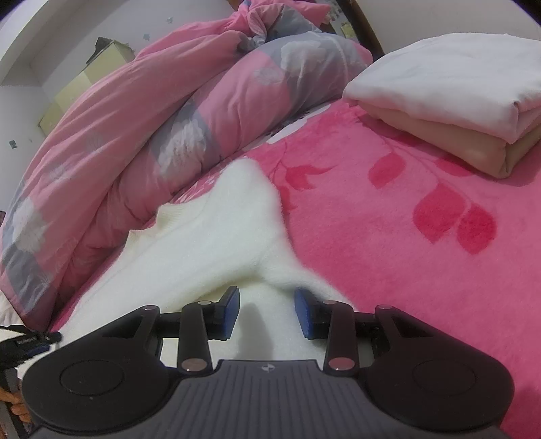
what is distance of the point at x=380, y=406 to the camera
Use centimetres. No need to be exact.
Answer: 4 centimetres
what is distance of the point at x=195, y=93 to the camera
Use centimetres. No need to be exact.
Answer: 49 centimetres
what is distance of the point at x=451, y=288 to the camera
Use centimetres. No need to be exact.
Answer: 10 centimetres
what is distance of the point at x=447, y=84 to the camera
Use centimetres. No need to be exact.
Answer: 13 centimetres
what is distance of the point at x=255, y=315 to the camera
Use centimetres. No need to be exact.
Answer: 15 centimetres
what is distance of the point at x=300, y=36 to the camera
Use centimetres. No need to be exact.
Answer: 48 centimetres
